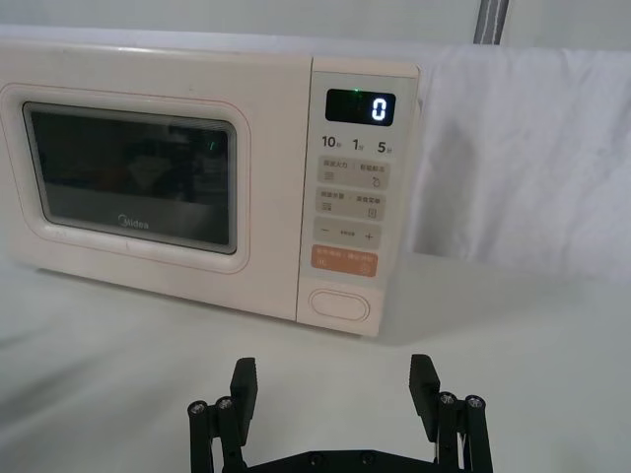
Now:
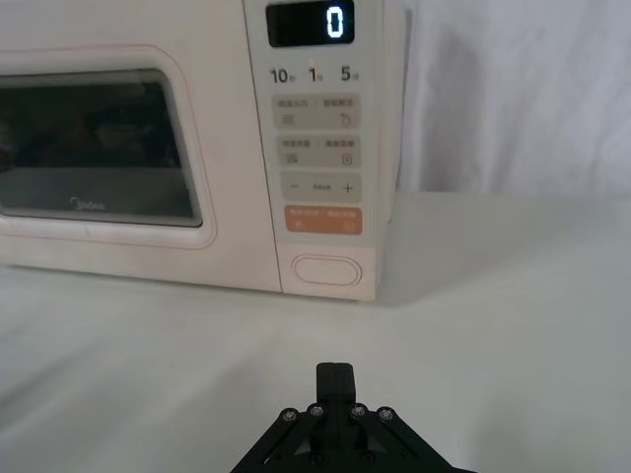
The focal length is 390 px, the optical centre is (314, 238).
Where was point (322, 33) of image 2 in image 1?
[368, 116]
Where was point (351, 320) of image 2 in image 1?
[354, 353]
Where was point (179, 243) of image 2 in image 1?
[211, 267]
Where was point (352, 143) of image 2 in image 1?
[378, 201]
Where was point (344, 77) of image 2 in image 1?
[380, 150]
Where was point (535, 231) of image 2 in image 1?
[514, 298]
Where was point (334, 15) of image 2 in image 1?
[379, 104]
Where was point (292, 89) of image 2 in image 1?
[337, 152]
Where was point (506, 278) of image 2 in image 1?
[488, 333]
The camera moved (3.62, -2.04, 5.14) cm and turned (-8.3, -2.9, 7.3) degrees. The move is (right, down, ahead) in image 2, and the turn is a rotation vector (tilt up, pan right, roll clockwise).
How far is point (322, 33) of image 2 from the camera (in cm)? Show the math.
Same point in image 1: (368, 116)
Lens distortion: small
With the camera's turn undone = (368, 116) rotated by (8.3, 2.9, -7.3) degrees = (371, 42)
Parallax in x = 371 − 322 = 49 px
Pixels from centre = 371 − 314 = 57 px
Depth = (focal length × move right − pixels from centre × move ahead) ÷ parallax = (390 × 3.62 − 57 × 5.14) ÷ 49 = (1411.8 − 292.98) ÷ 49 = 1118.82 ÷ 49 = 22.8 cm
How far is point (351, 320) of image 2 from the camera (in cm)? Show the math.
Same point in image 1: (354, 353)
Lens distortion: small
With the camera's turn undone = (354, 353) rotated by (8.3, 2.9, -7.3) degrees = (383, 287)
Parallax in y = 287 − 320 = -33 px
Pixels from centre = 287 − 238 = 49 px
Depth = (focal length × move down − pixels from centre × move ahead) ÷ parallax = (390 × (-2.04) − 49 × 5.14) ÷ (-33) = (-795.6 − 251.86) ÷ (-33) = -1047.46 ÷ (-33) = 31.7 cm
